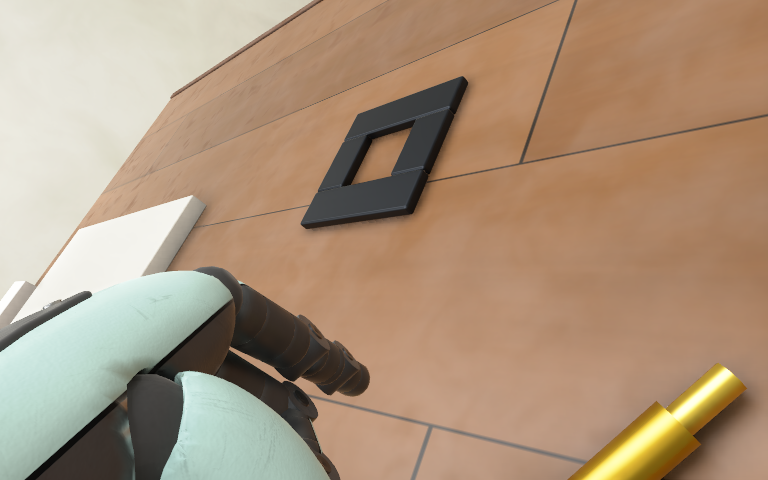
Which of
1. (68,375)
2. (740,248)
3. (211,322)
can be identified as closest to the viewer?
(68,375)

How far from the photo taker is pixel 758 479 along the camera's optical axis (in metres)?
0.15

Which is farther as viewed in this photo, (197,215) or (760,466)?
(197,215)

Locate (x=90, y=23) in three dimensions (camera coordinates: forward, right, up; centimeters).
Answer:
(250.8, -134.2, 99.0)

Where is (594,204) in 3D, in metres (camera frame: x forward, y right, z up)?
(0.237, 0.091, 0.015)

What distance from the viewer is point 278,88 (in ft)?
2.20

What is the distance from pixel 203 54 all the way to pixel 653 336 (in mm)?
3051

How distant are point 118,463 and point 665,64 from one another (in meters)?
0.28

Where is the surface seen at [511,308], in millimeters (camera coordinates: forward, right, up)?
(234, 54, -29)

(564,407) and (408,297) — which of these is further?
(408,297)

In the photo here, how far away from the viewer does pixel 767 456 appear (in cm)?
14.7

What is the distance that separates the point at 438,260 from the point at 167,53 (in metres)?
2.86

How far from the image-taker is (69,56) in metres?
2.44

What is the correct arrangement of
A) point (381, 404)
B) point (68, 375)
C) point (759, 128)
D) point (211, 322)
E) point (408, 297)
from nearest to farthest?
point (68, 375), point (211, 322), point (759, 128), point (381, 404), point (408, 297)

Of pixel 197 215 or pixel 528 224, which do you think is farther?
pixel 197 215

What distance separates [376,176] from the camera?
0.38m

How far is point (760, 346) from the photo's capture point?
16.4 centimetres

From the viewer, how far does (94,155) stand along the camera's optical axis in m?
2.48

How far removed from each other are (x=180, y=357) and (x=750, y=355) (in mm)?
163

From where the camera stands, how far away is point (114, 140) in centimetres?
254.4

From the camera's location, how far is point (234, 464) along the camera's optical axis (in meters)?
0.07

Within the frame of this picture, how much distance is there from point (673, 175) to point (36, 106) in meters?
2.71
